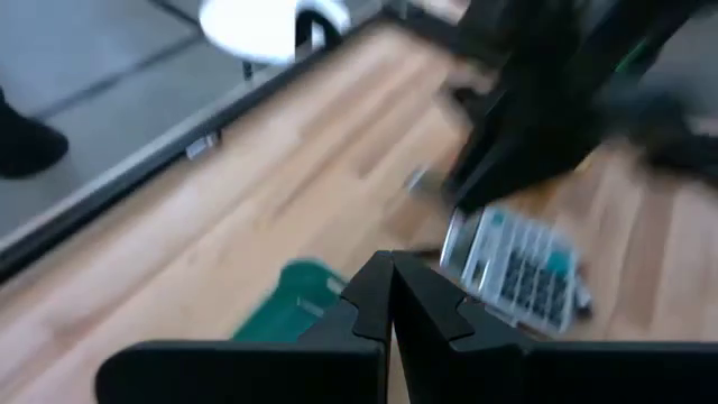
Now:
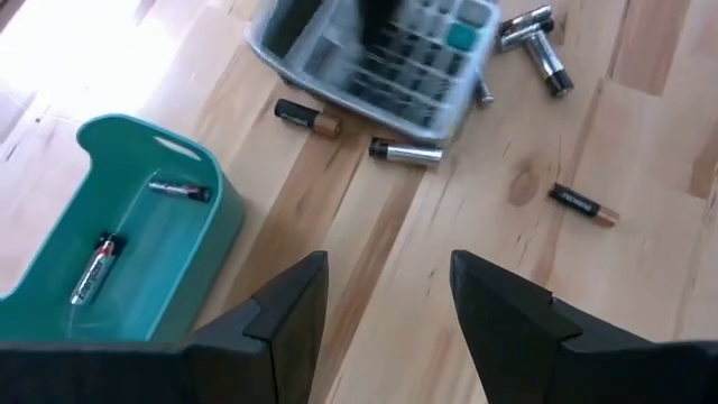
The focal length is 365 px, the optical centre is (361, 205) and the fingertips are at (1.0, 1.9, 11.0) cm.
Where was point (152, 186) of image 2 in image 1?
[299, 305]
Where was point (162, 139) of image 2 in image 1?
[330, 280]
